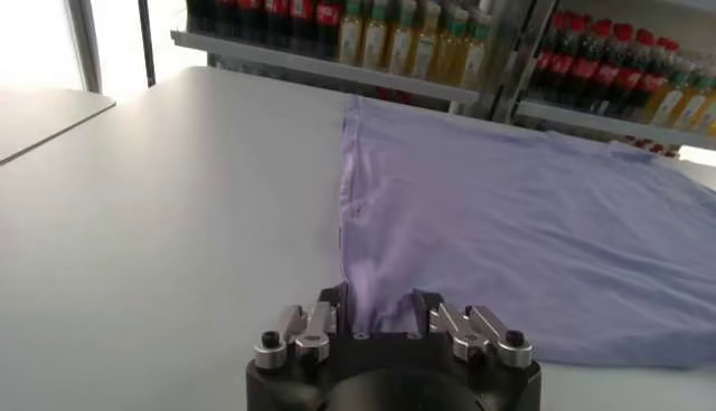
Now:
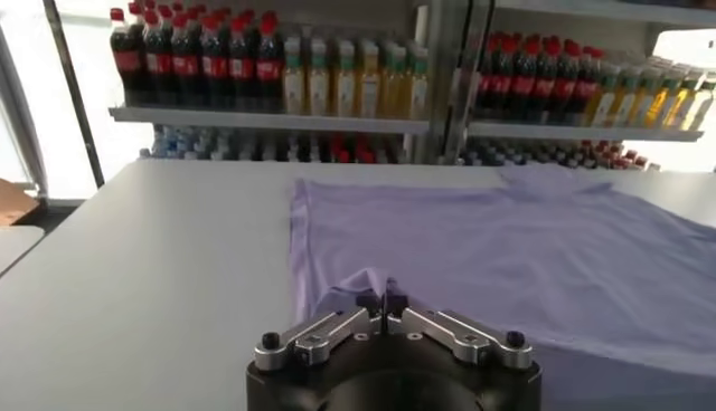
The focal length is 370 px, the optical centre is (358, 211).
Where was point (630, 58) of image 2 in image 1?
[708, 57]
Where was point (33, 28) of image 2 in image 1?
out of view
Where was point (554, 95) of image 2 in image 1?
[615, 84]
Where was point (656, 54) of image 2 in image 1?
out of view
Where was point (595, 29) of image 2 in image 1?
[676, 23]
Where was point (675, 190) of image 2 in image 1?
out of view
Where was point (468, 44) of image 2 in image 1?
[535, 13]
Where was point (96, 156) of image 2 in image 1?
[153, 76]
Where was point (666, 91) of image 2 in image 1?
out of view
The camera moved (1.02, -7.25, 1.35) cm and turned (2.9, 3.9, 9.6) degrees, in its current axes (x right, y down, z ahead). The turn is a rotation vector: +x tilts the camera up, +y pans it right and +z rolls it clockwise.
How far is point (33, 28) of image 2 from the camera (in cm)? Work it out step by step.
Match in image 1: out of view, so can't triangulate
Depth by eye ≈ 141.7 cm
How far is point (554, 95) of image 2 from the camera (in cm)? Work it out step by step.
Match in image 1: (615, 84)
Lens distortion: small
With the camera's turn undone = (615, 84) rotated by (-2.9, -3.9, -9.6) degrees = (554, 73)
Shift in y = 73 − 95 = -22 px
Pixels from centre = 73 − 211 = -138 px
Depth = (focal length × move down − pixels from centre × move ahead) / shift = (370 × (-7.25) − (-138) × 1.35) / (-22) = (-2682.5 − (-186.3)) / (-22) = -2496.2 / (-22) = 113.5 cm
